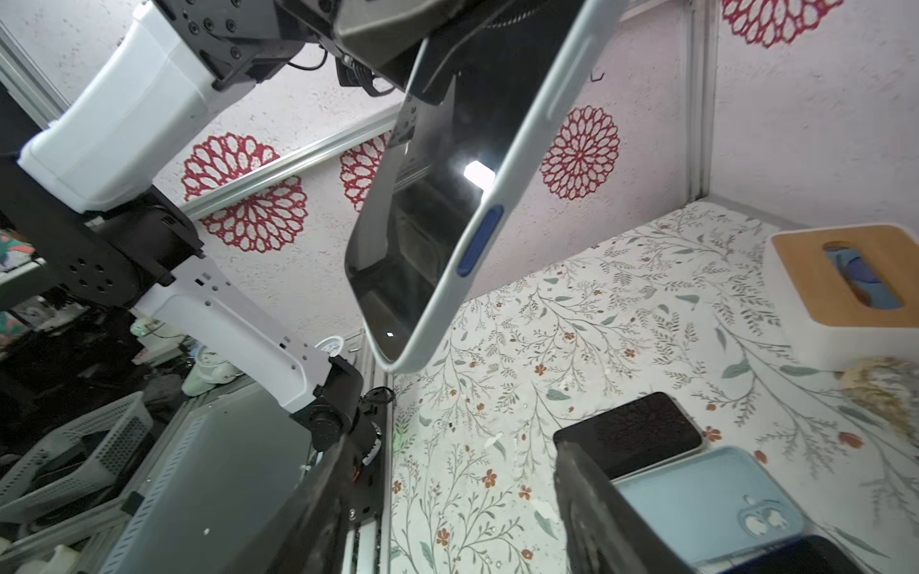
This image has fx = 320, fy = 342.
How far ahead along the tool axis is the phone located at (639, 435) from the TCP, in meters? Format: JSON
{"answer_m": 0.192}
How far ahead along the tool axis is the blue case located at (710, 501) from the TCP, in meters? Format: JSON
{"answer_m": 0.125}
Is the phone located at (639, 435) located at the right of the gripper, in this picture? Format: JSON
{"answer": true}
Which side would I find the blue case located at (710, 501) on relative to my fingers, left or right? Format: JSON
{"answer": "right"}
